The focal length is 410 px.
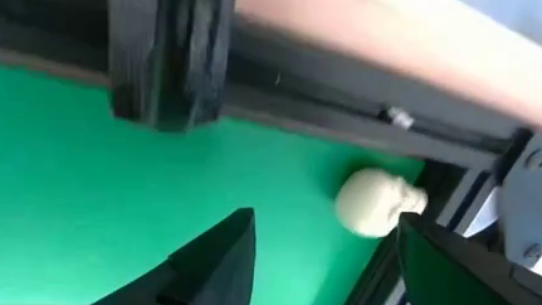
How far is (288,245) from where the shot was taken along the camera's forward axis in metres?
0.144

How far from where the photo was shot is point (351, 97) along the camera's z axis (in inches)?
4.19

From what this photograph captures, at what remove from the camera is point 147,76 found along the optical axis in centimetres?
7.5

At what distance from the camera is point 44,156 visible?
0.340 ft

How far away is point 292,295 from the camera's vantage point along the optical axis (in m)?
0.158

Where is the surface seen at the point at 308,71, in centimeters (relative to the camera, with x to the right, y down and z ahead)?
(0.9, -1.9, 9.7)

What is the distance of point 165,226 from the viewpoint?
4.92 inches

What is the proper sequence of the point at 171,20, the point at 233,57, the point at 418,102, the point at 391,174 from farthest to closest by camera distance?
the point at 391,174 > the point at 418,102 > the point at 233,57 > the point at 171,20

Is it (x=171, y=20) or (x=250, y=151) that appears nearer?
(x=171, y=20)

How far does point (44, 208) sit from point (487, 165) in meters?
0.133

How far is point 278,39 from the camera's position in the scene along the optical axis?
0.092m

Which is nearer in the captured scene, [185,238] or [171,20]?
[171,20]

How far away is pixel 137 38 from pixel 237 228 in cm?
4.4

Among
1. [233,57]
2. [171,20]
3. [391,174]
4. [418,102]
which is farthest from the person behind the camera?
[391,174]

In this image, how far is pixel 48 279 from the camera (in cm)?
12.1

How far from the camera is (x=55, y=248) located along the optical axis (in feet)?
0.383

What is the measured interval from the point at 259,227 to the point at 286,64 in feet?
0.201

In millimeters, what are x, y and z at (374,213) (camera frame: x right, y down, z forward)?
(33, 20, 130)

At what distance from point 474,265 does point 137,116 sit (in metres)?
0.068

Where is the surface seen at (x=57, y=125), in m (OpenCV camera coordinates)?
(-0.052, -0.007, 0.101)

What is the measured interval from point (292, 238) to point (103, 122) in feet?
0.240

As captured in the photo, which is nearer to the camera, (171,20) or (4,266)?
(171,20)
